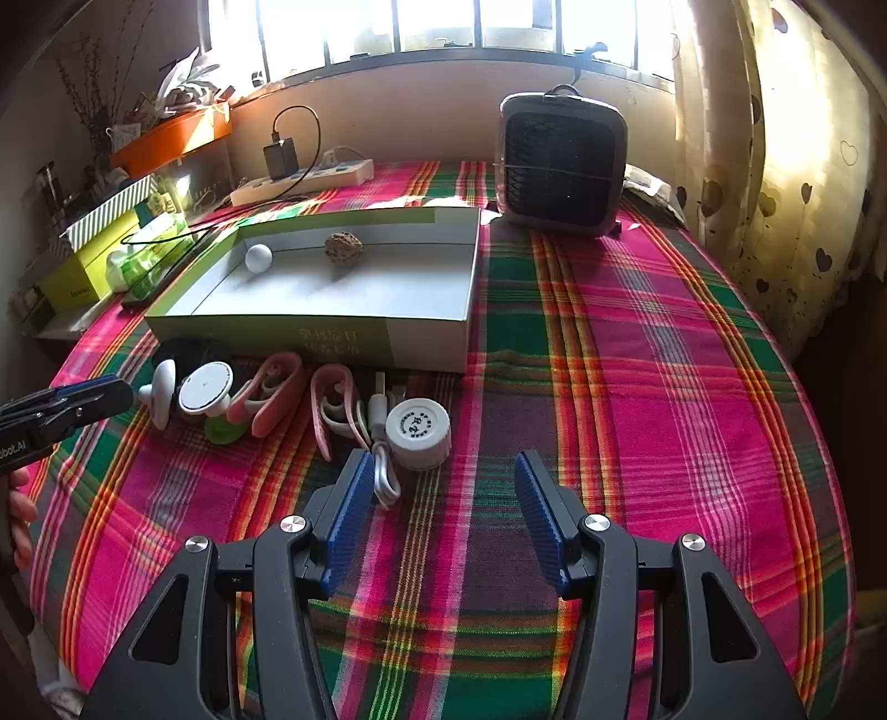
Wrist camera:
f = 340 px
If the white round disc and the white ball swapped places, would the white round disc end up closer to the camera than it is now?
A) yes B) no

B) no

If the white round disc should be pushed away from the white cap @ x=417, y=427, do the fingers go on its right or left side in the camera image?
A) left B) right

B) right

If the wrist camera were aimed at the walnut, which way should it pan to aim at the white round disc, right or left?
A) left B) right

A) left

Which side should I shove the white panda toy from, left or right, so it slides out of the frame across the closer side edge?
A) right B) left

A) right

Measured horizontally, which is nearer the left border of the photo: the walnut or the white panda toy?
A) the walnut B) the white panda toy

B) the white panda toy

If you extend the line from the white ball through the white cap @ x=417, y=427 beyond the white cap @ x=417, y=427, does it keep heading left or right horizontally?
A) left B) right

B) right

